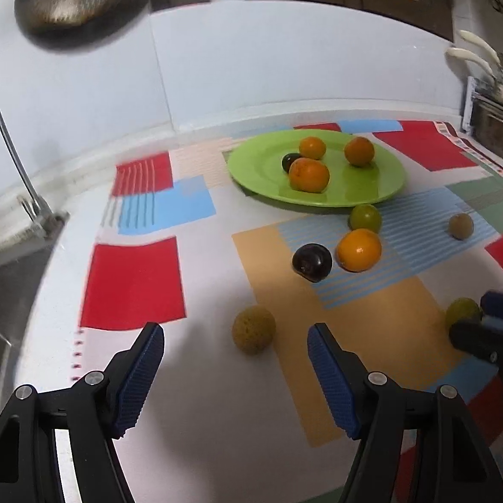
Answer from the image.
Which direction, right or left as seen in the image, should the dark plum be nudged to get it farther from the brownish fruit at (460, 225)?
left
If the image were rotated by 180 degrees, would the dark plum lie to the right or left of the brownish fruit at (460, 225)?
right
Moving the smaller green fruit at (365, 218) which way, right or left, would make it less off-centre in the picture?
left
